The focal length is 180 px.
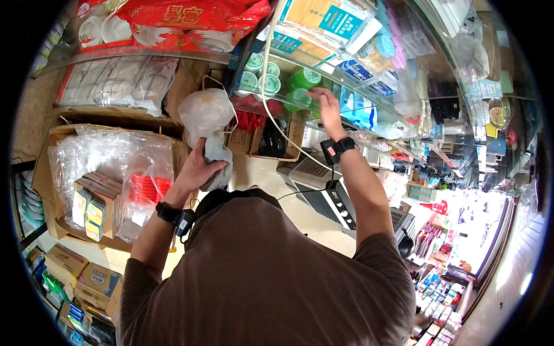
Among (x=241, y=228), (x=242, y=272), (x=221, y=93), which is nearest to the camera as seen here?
(x=242, y=272)

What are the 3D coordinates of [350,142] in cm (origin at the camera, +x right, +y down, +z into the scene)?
(19.8, -8.5, 46.1)

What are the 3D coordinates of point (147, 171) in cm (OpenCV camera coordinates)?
(-41.1, -0.5, 44.3)

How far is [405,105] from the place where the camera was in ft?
1.098

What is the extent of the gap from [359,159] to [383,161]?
95.9cm

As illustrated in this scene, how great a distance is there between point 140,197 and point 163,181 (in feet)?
0.312

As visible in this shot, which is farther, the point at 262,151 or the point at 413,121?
the point at 262,151

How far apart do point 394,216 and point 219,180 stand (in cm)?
160.0

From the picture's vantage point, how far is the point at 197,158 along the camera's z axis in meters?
0.387

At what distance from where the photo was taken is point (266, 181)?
5.019 ft

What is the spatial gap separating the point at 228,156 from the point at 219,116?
0.197m

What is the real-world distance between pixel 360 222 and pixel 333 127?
0.869 feet

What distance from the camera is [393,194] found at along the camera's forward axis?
4.653ft

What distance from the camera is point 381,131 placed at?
63.4 cm

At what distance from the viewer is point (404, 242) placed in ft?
3.772

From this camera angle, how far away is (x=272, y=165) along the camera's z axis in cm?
153.5

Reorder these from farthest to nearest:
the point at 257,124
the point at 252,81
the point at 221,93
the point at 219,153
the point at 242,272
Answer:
the point at 257,124 > the point at 252,81 > the point at 221,93 > the point at 219,153 > the point at 242,272

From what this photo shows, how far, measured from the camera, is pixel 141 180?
43.1cm

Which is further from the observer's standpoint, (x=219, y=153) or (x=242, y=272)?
(x=219, y=153)

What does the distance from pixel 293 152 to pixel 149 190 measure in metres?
0.775

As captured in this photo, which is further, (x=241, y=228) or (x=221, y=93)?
(x=221, y=93)

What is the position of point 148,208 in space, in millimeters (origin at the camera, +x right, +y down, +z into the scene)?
(-399, 109, 422)

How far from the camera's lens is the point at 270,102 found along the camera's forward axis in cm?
78.0
